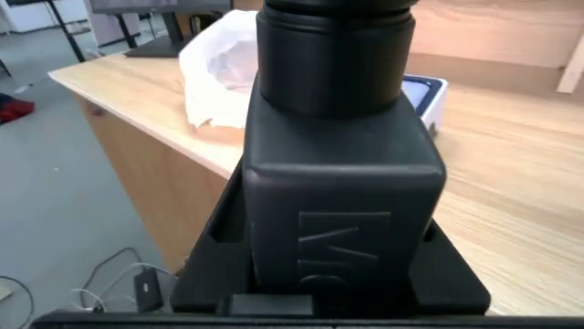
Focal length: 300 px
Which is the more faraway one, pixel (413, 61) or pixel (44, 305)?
Pixel (44, 305)
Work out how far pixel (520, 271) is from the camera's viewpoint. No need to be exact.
Approx. 23 cm
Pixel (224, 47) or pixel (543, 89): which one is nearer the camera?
Pixel (543, 89)
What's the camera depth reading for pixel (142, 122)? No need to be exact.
Approx. 52 cm
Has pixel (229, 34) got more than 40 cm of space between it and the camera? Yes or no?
Yes
